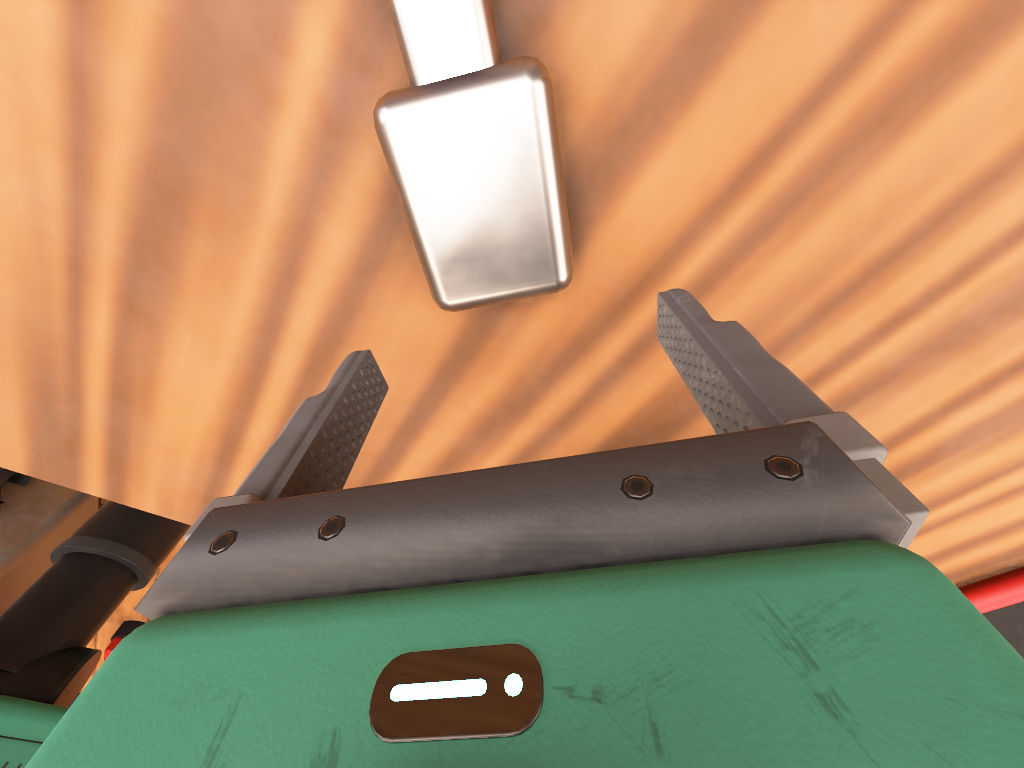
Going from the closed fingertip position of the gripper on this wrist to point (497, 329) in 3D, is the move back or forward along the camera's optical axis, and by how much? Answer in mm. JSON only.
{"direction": "forward", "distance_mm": 60}

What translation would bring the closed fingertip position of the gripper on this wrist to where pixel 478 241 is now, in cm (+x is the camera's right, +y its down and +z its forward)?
(-1.4, -4.5, 1.4)

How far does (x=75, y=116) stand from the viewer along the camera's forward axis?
15.8 centimetres

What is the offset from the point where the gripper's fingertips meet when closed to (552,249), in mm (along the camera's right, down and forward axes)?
(18, -43, 15)

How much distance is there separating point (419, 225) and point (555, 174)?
0.059 meters

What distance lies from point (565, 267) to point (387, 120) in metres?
0.089

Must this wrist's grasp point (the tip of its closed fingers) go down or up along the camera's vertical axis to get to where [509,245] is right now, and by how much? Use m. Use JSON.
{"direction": "up", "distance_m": 0.044}

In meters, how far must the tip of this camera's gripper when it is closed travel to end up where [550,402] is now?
0.096

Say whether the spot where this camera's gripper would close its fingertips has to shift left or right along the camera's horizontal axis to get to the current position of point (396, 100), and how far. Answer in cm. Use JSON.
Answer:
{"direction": "left", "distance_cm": 4.2}

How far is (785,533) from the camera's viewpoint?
0.158ft

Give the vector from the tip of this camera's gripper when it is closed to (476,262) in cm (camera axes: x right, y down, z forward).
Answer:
(-1.6, -3.8, 1.9)

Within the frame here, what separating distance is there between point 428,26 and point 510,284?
0.092 meters

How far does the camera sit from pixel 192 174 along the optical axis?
0.170m

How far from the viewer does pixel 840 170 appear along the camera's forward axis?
16.6cm

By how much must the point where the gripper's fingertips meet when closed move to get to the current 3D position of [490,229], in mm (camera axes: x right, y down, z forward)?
(-9, -49, 11)

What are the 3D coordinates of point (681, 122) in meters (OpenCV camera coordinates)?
(0.069, -0.106, 0.157)

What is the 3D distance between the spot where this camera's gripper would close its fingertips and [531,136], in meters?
0.077

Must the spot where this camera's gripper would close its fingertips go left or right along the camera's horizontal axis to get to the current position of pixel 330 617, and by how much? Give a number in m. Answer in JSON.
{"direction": "left", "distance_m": 0.024}

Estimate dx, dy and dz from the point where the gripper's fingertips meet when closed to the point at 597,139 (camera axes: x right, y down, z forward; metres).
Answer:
(0.036, -0.086, 0.009)

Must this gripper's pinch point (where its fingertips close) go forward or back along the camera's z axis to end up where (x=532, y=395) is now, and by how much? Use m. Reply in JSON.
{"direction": "forward", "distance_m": 0.086}
